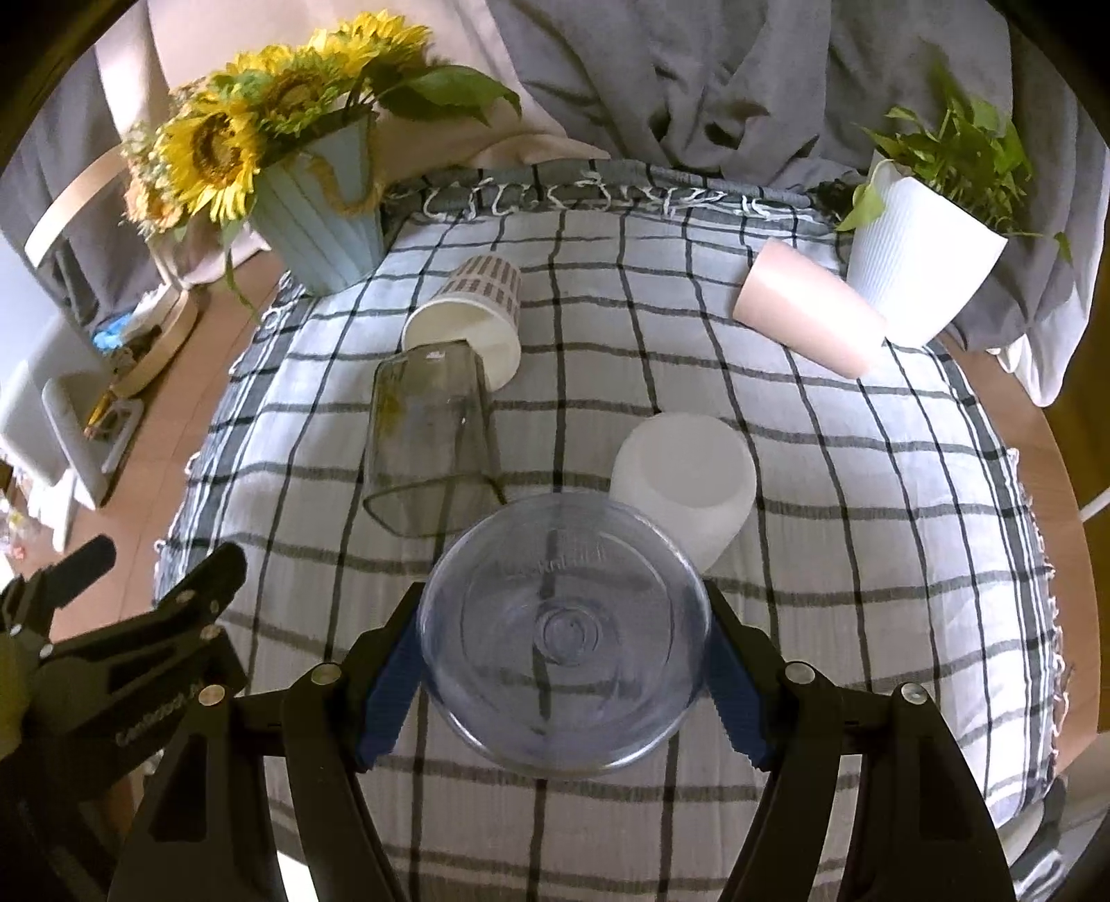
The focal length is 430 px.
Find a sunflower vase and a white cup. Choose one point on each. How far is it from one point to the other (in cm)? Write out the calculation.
Sunflower vase: pixel (323, 209), depth ≈ 26.2 cm
White cup: pixel (684, 472), depth ≈ 16.4 cm
Gap across the image ≈ 32.8 cm
Depth gap = 26.2 − 16.4 = 9.8 cm
Distance = √(gap across the image² + depth gap²) = √(32.8² + 9.8²) = 34.2 cm
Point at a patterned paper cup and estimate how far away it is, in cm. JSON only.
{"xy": [476, 316], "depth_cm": 21.8}
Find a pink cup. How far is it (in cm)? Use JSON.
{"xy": [809, 316], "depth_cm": 23.5}
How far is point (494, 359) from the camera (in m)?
0.236
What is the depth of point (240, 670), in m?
0.090
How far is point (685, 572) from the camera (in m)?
0.103
